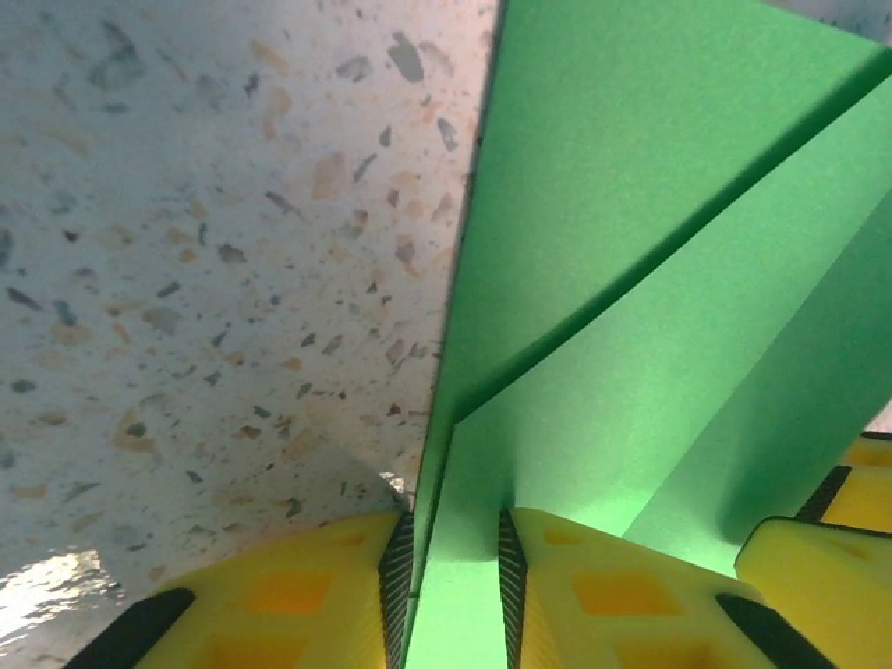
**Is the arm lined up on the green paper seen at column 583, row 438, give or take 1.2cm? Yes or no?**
No

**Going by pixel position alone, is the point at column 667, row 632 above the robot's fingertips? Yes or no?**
No.

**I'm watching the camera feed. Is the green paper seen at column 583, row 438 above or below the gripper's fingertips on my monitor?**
The green paper seen at column 583, row 438 appears above the gripper's fingertips in the camera image.

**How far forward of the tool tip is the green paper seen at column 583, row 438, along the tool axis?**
Looks like 6mm.

